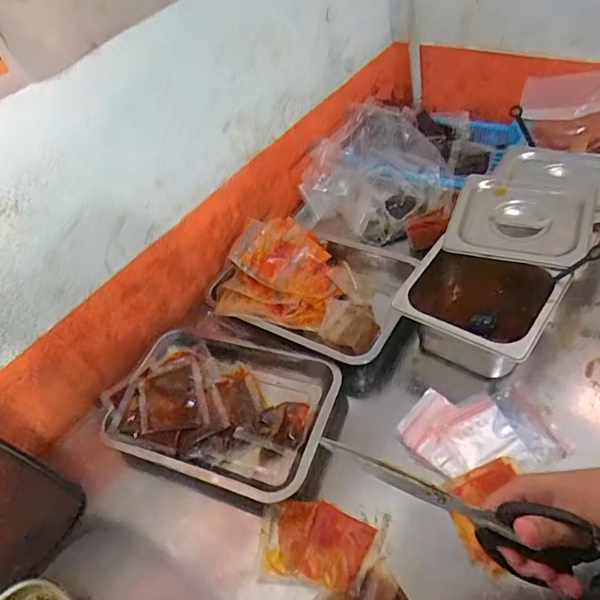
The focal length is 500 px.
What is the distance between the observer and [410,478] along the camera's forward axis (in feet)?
1.188

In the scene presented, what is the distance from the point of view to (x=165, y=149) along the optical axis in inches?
27.60

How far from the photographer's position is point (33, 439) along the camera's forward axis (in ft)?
2.285

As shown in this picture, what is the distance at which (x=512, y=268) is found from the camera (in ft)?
2.101

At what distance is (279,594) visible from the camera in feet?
1.781

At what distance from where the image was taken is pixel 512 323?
2.258 feet

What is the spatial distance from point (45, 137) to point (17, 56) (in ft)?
0.279

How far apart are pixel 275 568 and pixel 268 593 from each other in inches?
1.00

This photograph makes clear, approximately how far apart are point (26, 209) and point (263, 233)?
35.5 cm

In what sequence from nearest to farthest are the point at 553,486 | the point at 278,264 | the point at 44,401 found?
1. the point at 553,486
2. the point at 44,401
3. the point at 278,264

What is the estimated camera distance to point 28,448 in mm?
703

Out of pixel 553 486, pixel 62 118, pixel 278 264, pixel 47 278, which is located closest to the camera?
pixel 553 486

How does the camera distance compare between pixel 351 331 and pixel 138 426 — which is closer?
pixel 138 426

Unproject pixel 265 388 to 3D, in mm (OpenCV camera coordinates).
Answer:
(-50, 128, 718)

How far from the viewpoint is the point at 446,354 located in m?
0.667

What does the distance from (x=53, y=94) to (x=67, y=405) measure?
1.375 ft

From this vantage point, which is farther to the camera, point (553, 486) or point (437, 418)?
point (437, 418)

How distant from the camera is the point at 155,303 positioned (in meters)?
0.772

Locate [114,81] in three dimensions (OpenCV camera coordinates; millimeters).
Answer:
(-223, -261, 597)

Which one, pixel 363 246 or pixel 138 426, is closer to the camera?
pixel 138 426

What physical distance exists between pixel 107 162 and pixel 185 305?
0.913 ft

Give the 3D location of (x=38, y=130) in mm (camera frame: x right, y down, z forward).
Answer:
(-286, -185, 544)

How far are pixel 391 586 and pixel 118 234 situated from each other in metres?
0.549
